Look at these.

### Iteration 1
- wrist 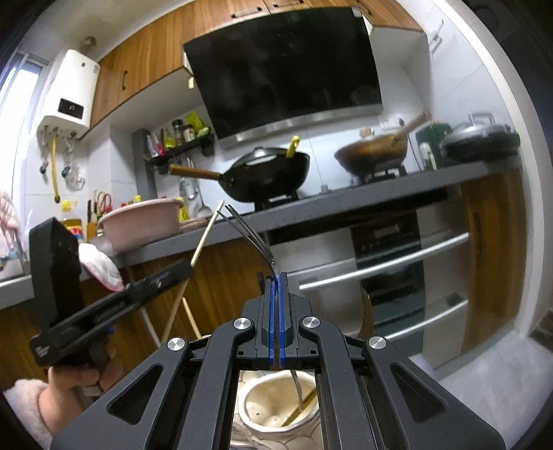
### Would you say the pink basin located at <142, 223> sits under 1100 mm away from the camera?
Yes

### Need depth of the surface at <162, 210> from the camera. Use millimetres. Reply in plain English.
Roughly 557 mm from the viewpoint.


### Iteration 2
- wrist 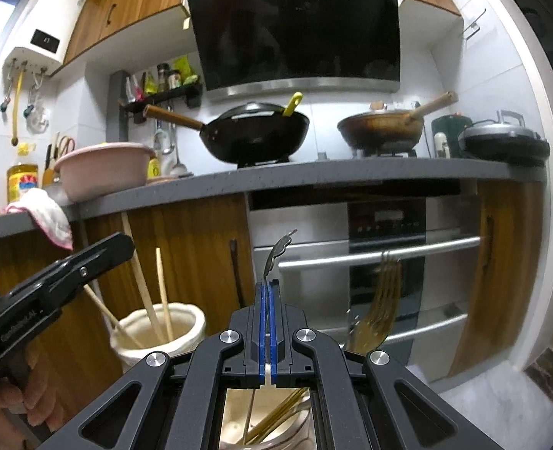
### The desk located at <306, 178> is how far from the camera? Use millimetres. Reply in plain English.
Around 431 mm.

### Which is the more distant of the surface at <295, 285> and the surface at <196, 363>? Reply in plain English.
That would be the surface at <295, 285>.


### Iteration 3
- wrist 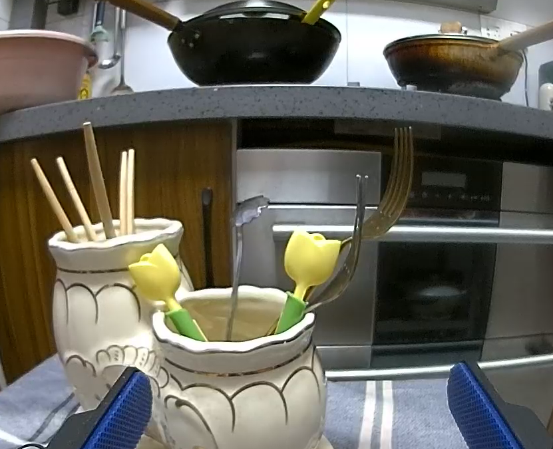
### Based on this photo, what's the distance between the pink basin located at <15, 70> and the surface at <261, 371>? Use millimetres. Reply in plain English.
Roughly 587 mm in a straight line.

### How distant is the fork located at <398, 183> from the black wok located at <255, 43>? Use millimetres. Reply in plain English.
I get 588 mm.

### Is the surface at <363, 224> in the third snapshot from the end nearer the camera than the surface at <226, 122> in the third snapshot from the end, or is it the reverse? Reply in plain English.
It's the surface at <363, 224> in the third snapshot from the end.

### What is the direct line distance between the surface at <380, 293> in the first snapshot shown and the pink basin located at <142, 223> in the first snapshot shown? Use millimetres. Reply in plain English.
Somewhere around 669 mm.

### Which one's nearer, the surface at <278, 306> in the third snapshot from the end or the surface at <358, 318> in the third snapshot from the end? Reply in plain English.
It's the surface at <278, 306> in the third snapshot from the end.

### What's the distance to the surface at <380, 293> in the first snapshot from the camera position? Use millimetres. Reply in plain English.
It's 490 mm away.

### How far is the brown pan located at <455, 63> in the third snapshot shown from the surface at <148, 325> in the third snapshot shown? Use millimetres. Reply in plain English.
Roughly 760 mm in a straight line.

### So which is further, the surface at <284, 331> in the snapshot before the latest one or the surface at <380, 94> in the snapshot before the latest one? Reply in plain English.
Farther: the surface at <380, 94> in the snapshot before the latest one

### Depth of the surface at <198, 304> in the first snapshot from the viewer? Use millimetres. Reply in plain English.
I'd estimate 549 mm.

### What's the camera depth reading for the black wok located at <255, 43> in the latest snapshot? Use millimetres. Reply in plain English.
Estimated at 688 mm.

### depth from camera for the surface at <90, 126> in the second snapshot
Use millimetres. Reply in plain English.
It's about 803 mm away.

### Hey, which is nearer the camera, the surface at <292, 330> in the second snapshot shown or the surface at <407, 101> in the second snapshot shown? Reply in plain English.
The surface at <292, 330> in the second snapshot shown, by the look of it.

